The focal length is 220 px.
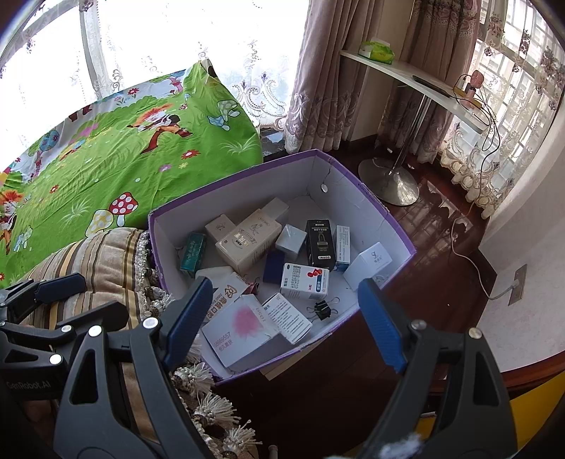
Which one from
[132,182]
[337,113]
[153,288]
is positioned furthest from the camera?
[337,113]

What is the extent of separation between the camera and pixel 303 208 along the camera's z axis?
0.43 m

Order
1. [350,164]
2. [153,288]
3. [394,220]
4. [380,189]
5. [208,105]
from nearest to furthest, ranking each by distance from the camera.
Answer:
1. [153,288]
2. [394,220]
3. [208,105]
4. [380,189]
5. [350,164]

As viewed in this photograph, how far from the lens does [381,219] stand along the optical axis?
0.999ft

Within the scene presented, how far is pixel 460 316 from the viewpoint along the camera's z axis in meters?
0.77

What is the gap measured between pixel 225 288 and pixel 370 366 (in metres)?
0.75

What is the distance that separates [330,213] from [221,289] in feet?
0.80

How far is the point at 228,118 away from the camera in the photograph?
39.4 centimetres

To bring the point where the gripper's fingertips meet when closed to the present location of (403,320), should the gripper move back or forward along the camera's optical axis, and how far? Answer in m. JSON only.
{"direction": "back", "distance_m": 0.055}

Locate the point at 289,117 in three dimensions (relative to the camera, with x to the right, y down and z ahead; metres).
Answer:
(0.021, -0.544, 1.070)

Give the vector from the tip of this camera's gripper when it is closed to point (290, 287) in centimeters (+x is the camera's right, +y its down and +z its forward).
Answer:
(0.5, 6.0, 16.8)

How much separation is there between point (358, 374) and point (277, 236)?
71.4cm

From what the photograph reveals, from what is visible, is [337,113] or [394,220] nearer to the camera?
[394,220]

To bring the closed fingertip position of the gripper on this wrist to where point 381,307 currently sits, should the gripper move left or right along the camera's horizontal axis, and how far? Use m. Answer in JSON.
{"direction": "right", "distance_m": 0.041}

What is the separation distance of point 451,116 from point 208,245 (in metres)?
1.54

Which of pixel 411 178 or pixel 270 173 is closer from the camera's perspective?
pixel 270 173

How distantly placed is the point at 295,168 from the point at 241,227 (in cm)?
13.9

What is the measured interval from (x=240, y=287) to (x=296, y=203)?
0.693 feet

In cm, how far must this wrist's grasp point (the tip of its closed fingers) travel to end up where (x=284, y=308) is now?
17.0

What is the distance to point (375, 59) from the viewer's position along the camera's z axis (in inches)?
26.31

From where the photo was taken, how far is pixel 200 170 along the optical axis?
326mm

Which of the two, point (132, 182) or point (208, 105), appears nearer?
point (132, 182)

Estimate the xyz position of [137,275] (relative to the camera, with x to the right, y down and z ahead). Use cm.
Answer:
(-15.1, 5.7, 17.8)

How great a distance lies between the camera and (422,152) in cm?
126.9

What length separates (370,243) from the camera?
34.0 cm

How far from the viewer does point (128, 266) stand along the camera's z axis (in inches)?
7.07

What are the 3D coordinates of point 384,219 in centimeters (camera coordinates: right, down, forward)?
(14.6, -0.1, 30.2)
